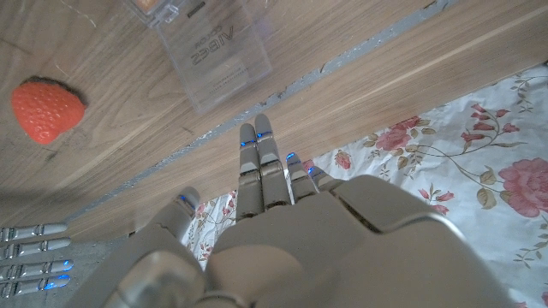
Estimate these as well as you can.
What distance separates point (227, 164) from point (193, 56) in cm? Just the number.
24.5
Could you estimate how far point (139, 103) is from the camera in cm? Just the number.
21.3
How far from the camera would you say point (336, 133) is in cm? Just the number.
39.4
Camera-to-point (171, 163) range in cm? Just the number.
35.0
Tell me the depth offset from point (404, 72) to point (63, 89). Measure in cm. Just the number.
-10.1
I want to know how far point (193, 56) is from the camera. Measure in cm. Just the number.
18.1
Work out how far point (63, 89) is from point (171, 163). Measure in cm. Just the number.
19.1
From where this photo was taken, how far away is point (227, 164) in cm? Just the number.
40.3
